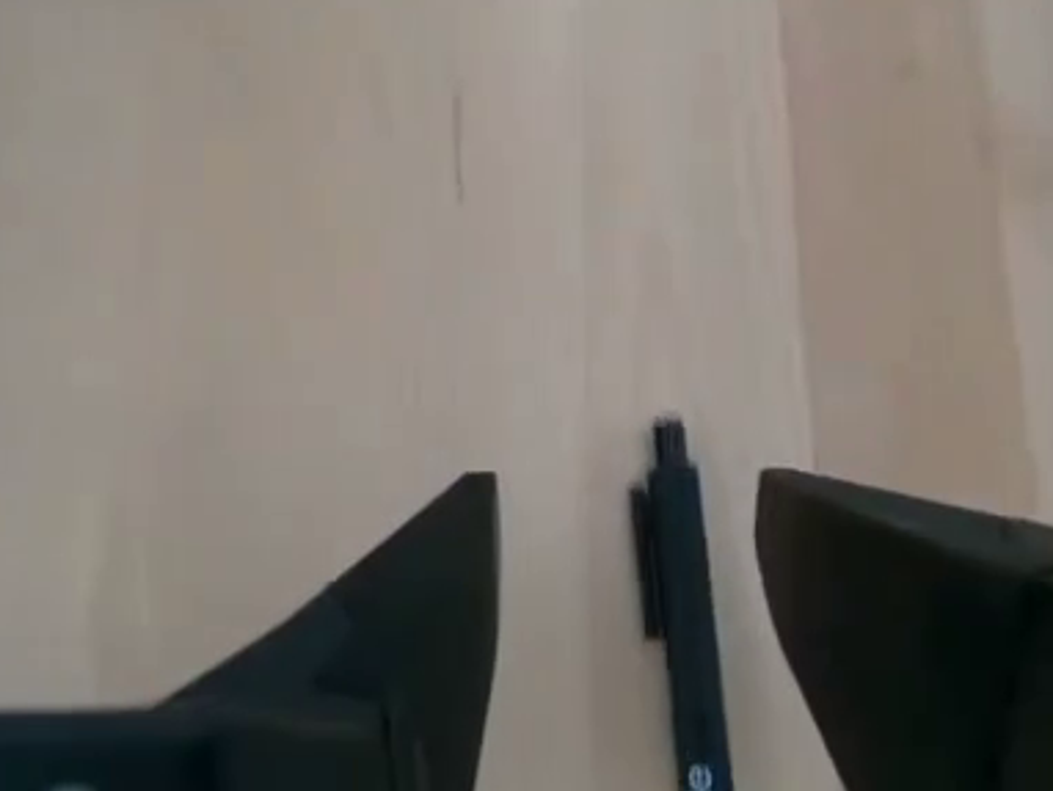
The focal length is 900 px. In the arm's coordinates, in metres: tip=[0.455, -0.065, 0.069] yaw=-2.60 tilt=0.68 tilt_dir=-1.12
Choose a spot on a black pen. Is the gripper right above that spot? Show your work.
Black pen: at (682, 679)
Spot straight below the gripper: (575, 582)
Offset right in the image: about 0.020 m
Offset up in the image: about -0.019 m
Image right, in the arm's axes = (cos(yaw), sin(yaw)) = (cos(-2.60), sin(-2.60)) = (-0.857, -0.516)
Image up, in the arm's axes = (-sin(yaw), cos(yaw)) = (0.516, -0.857)
Move = offset right * image right + offset up * image up = 0.020 * (-0.857, -0.516) + (-0.019) * (0.516, -0.857) = (-0.027, 0.006) m
New position = tip + move = (0.455, -0.065) + (-0.027, 0.006) = (0.428, -0.059) m
Length of the move = sqrt((-0.027)^2 + 0.006^2) = 0.028 m
Lined up (within 0.02 m)? 0.028 >= 0.02, so no
